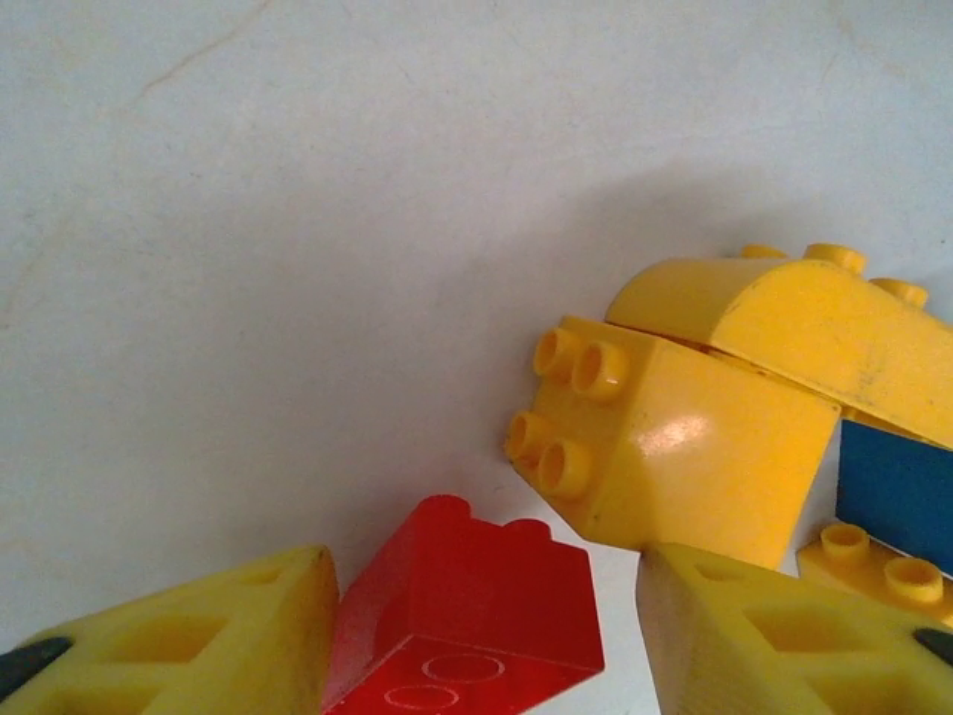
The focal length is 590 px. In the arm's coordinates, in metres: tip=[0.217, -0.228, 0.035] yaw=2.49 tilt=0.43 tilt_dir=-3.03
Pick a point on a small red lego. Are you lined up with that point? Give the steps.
Small red lego: pixel (463, 598)
Where the gripper would land: (487, 574)
Offset right in the picture ≈ -0.006 m
Offset up in the picture ≈ 0.003 m
Picture right, in the arm's axes = (cos(yaw), sin(yaw)) = (cos(2.49), sin(2.49)) = (-0.795, 0.606)
Picture up, in the arm's axes = (-sin(yaw), cos(yaw)) = (-0.606, -0.795)
Move = offset right × picture right + offset up × picture up = -0.006 × (-0.795, 0.606) + 0.003 × (-0.606, -0.795) = (0.003, -0.006) m
Target = tip + move = (0.217, -0.228) + (0.003, -0.006) = (0.220, -0.234) m
Length of the move = √(0.003² + (-0.006)²) = 0.007 m
Lined up (within 0.02 m)? 0.007 < 0.02, so yes
